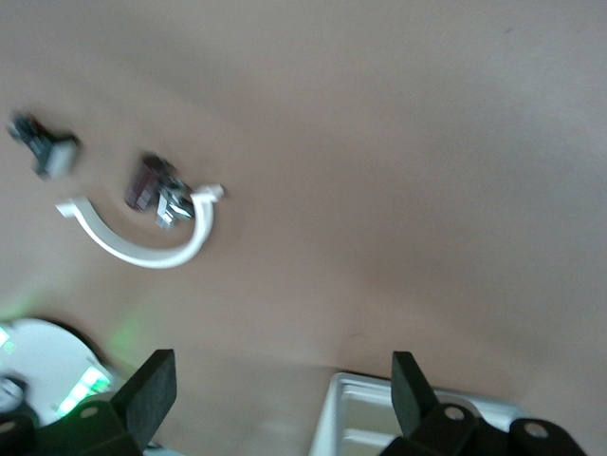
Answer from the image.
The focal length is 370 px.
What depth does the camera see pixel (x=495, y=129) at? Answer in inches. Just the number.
13.4
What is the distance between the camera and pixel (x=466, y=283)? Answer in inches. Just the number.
17.3
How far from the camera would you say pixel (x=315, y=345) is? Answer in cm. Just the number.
52.7
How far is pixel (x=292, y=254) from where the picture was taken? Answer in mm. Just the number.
445
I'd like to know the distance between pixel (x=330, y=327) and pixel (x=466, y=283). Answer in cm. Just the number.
18.5
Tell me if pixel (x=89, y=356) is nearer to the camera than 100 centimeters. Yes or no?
Yes.
